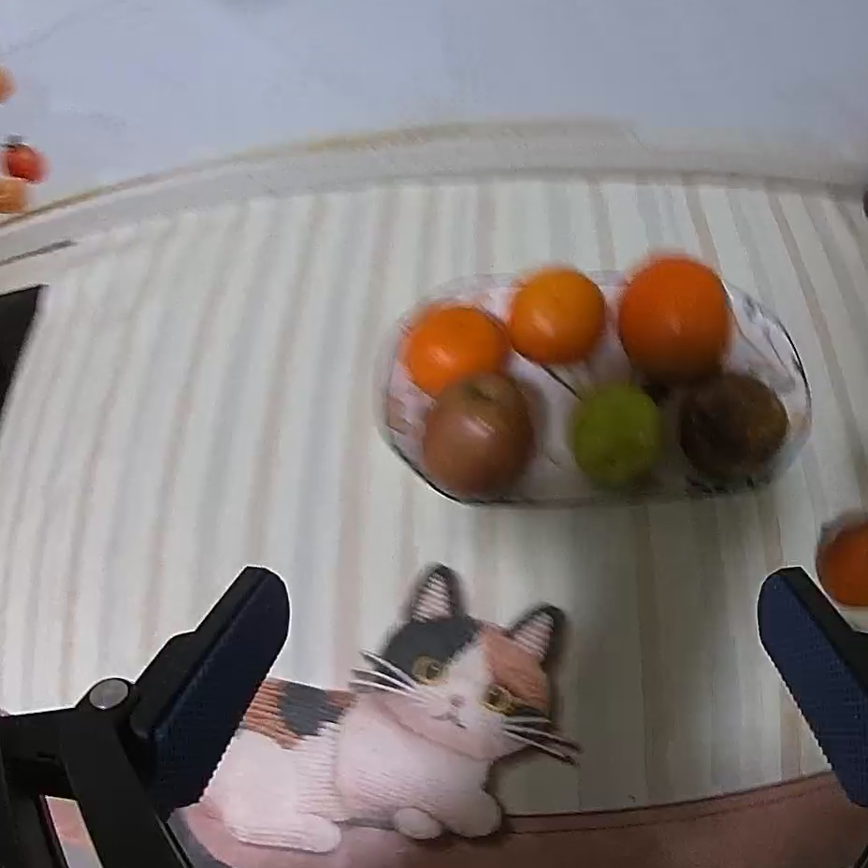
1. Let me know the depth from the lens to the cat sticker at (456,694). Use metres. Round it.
around 0.29 m
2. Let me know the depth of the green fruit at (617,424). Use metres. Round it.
around 0.31 m
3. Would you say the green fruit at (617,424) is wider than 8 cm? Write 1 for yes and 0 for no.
0
